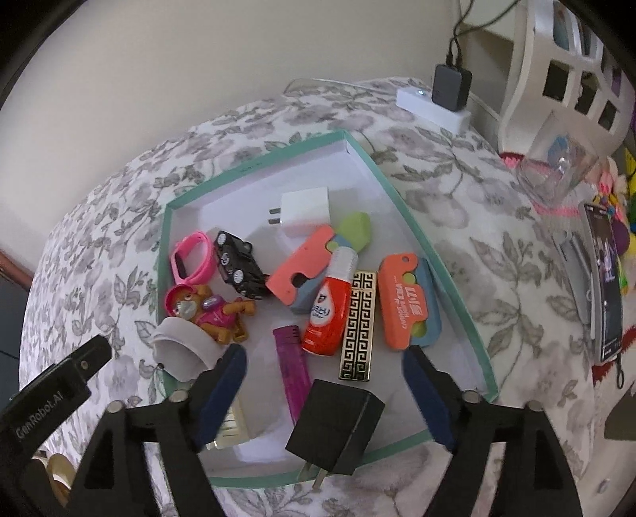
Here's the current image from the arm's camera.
The black toy car sits, compared with the gold-patterned case at 357,326, to the left in the photo.
Measured against the teal-rimmed shallow box at 433,257, the red bottle falls to the left in the image.
In this photo, the way the toy dog must go, left or right, to reach the red bottle is right.
Vertical direction in the photo, the purple lighter to the white charger: up.
from the camera's view, the purple lighter is, relative to the teal-rimmed shallow box at 433,257, on the left.
In image terms, the vertical direction the black toy car must move to reach the purple lighter is down.
Relative to the black plug adapter, the white charger in camera depth is farther.
